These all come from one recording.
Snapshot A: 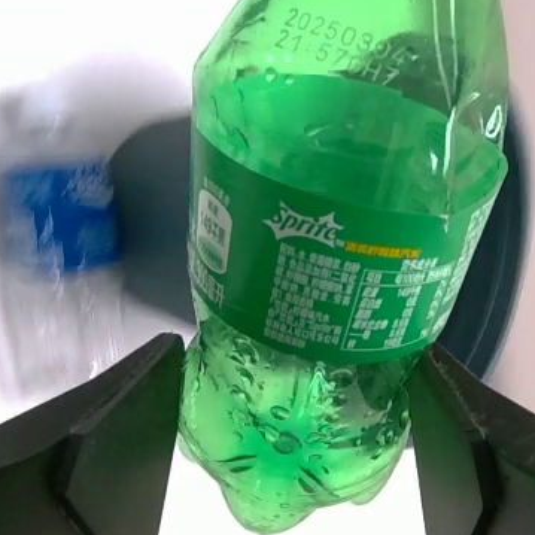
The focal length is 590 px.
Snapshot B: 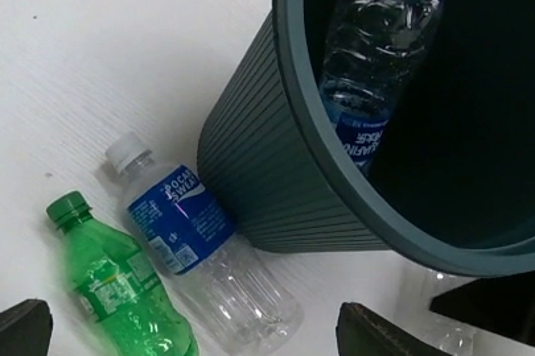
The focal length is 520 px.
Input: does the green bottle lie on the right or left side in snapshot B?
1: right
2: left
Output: 2
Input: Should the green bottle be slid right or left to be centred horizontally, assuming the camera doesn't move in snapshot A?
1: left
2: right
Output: 1
